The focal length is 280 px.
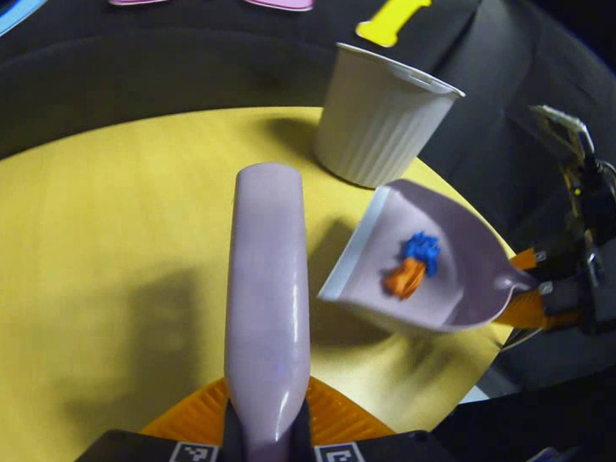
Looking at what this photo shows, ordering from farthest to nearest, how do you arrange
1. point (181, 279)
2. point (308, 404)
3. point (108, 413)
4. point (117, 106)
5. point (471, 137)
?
point (471, 137), point (117, 106), point (181, 279), point (108, 413), point (308, 404)

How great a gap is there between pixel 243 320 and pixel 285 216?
63 millimetres

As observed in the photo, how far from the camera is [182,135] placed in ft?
1.568

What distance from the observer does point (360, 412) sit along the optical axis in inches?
3.61

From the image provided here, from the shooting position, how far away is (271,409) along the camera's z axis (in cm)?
8.9

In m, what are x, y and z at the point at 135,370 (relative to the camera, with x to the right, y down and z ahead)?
(-0.169, 0.158, 0.198)

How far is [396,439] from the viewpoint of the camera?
64 mm

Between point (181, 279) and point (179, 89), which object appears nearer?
point (181, 279)

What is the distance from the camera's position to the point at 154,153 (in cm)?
42.4

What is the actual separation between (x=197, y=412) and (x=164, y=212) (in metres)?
0.326

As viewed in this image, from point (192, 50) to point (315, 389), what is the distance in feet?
1.961

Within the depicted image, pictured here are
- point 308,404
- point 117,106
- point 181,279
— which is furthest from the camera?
point 117,106

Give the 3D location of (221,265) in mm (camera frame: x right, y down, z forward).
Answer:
(-103, 47, 312)

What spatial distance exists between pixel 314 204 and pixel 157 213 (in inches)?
9.29

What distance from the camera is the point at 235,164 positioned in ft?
1.471

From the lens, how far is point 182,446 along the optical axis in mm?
54

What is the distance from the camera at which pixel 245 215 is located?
0.452 feet

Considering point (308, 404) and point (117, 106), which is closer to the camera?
point (308, 404)

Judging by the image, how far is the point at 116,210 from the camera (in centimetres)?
32.1

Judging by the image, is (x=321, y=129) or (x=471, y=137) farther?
(x=471, y=137)

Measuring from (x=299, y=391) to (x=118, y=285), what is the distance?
0.266 metres

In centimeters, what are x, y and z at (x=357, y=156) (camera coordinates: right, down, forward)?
(8.1, -13.4, 41.5)

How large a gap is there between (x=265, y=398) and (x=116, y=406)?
0.214m
